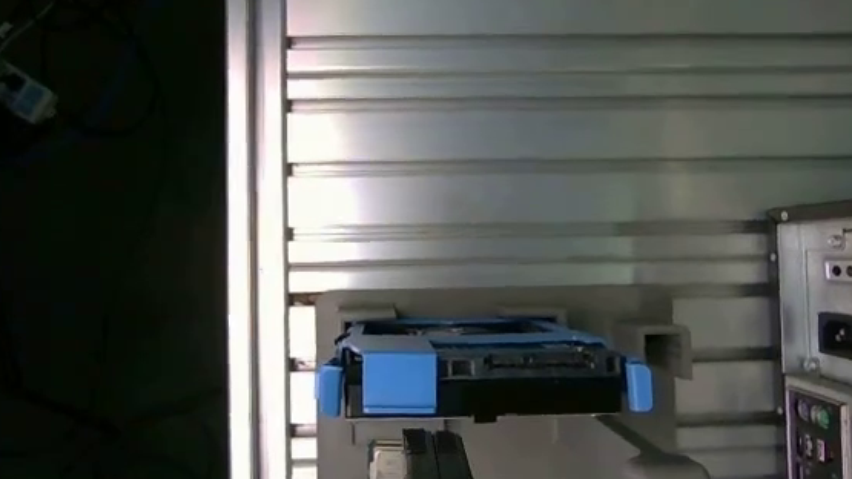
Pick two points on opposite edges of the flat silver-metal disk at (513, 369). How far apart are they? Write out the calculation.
Physical size ≈ 11.1 cm
Edge pixels: (318, 372), (639, 368)
Size in the image = sqrt((639 - 318)^2 + (372 - 368)^2) = 321 px
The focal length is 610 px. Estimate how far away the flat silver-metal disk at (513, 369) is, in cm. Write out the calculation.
Distance = focal length * physical size / size in the image = 610 * 11.1 / 321 = 21.1 cm
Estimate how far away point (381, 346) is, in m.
0.228
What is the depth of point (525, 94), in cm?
38.0
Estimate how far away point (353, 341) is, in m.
0.242
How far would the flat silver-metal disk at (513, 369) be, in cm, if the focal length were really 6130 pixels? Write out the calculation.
Distance = focal length * physical size / size in the image = 6130 * 11.1 / 321 = 212.0 cm
